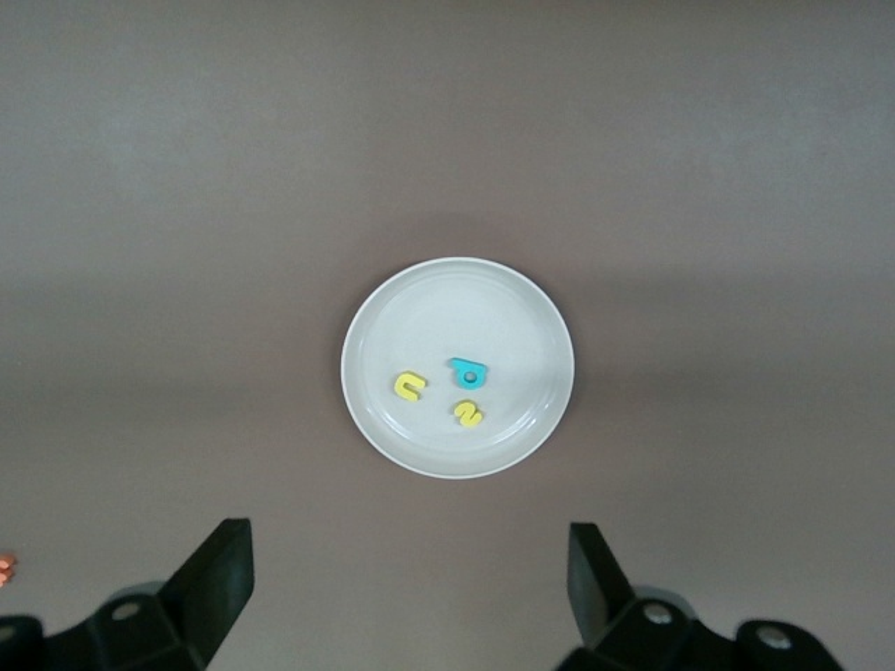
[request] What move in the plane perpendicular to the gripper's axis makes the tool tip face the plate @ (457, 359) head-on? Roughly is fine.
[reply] 20 mm to the right, 4 mm up
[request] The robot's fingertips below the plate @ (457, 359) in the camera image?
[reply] yes
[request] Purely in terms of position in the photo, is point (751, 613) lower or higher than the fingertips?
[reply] lower
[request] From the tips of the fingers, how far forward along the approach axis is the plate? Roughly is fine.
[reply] 312 mm
